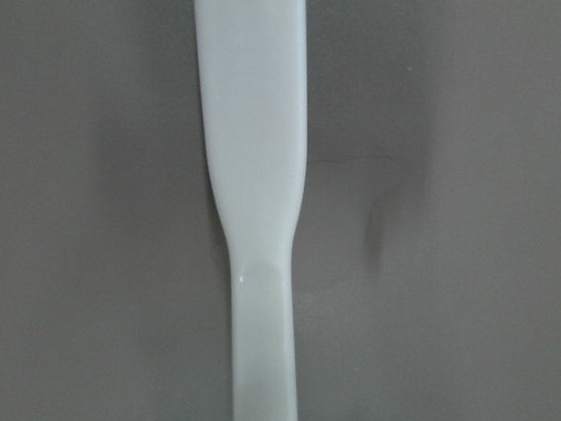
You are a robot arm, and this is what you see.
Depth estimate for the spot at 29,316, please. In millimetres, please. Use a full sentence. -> Looking through the camera, the spot at 29,316 is about 223 millimetres away.
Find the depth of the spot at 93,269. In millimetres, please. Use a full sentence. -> From the viewpoint of this photo, the spot at 93,269 is 219 millimetres away.
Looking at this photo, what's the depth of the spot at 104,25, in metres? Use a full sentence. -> The depth of the spot at 104,25 is 0.196 metres.
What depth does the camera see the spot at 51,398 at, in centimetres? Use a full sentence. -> The spot at 51,398 is at a depth of 23.3 centimetres.
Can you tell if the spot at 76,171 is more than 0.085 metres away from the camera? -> yes
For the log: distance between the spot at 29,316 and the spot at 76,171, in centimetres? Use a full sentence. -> Between the spot at 29,316 and the spot at 76,171, the distance is 8.3 centimetres.
